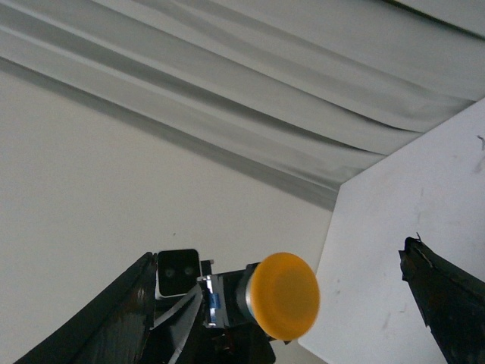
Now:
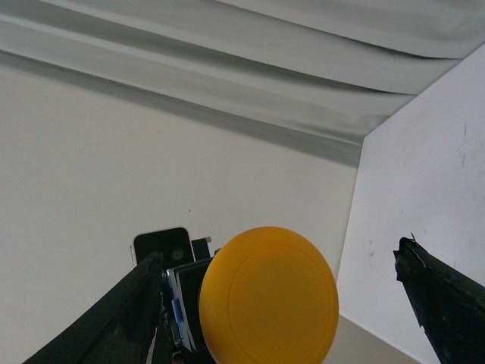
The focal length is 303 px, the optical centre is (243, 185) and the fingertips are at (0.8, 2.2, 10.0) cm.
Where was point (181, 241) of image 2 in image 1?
[192, 260]
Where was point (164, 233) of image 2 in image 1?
[179, 252]
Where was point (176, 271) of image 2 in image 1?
[220, 275]
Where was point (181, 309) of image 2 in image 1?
[220, 300]
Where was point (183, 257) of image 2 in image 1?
[193, 273]
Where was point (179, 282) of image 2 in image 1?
[221, 282]
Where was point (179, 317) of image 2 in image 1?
[217, 305]
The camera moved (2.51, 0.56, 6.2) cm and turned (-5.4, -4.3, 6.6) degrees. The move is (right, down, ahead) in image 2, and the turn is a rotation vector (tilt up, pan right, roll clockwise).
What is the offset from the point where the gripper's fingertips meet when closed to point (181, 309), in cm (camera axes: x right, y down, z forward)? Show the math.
Same point in image 1: (220, 300)
Lens distortion: small
Without the rotation = (220, 300) rotated by (5.4, 4.3, -6.6) degrees = (254, 269)
Disparity in x = 254 - 181 = 73 px
Pixels from centre = 254 - 243 = 11 px
Depth = (focal length · move right - pixels from centre · move ahead) / disparity = (303 · 2.51 - 11 · 6.2) / 73 = (760.53 - 68.2) / 73 = 692.33 / 73 = 9.5 cm
Right of the camera = (x - centre x) · depth / focal length = (181 - 243) · 9.5 / 303 = -1.9 cm
Down from the camera = (y - centre y) · depth / focal length = (309 - 185) · 9.5 / 303 = 3.9 cm
Offset = (right, down, depth) - fingertips = (-1.9, 3.9, 9.5) - (0.8, 2.2, 10.0) = (-2.7, 1.7, -0.5) cm
If I closed now, would that point be between the fingertips? maybe
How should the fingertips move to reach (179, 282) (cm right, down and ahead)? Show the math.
Same point in image 1: (221, 282)
Lens distortion: small
Without the rotation = (221, 282) rotated by (5.4, 4.3, -6.6) degrees = (253, 252)
Disparity in x = 253 - 179 = 74 px
Pixels from centre = 253 - 243 = 10 px
Depth = (focal length · move right - pixels from centre · move ahead) / disparity = (303 · 2.51 - 10 · 6.2) / 74 = (760.53 - 62) / 74 = 698.53 / 74 = 9.4 cm
Right of the camera = (x - centre x) · depth / focal length = (179 - 243) · 9.4 / 303 = -2.0 cm
Down from the camera = (y - centre y) · depth / focal length = (282 - 185) · 9.4 / 303 = 3.0 cm
Offset = (right, down, depth) - fingertips = (-2.0, 3.0, 9.4) - (0.8, 2.2, 10.0) = (-2.8, 0.8, -0.6) cm
If I closed now, would that point be between the fingertips? maybe
